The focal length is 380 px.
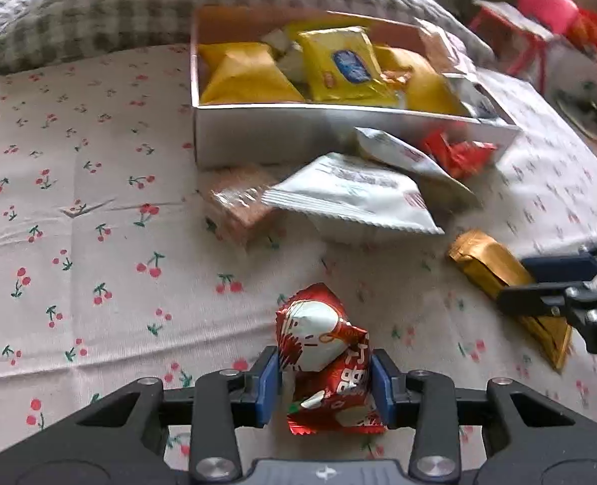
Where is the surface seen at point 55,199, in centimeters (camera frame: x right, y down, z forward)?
(-15.6, -3.0, 20.2)

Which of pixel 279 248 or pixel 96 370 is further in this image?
pixel 279 248

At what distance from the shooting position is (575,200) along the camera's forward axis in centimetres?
29.9

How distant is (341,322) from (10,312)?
174 mm

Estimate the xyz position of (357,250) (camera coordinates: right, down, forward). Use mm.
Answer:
(34, 4, 213)

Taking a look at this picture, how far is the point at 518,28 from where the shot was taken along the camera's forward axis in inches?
43.57

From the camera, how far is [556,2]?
1077mm

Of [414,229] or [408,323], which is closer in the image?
[414,229]

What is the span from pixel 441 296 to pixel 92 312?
7.43 inches

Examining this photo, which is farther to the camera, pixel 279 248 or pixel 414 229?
pixel 279 248

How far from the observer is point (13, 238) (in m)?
0.181

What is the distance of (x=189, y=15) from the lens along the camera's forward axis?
0.323 m

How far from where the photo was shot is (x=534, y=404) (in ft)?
0.237

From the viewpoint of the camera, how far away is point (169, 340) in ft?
0.542

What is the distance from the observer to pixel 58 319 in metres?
0.160

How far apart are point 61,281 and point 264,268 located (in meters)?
0.114

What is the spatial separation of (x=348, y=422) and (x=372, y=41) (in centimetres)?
38.0

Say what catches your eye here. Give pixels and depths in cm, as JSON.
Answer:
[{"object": "red foil snack", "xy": [326, 358], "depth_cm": 13.9}, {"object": "brownish packet", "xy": [240, 211], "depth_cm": 19.2}]
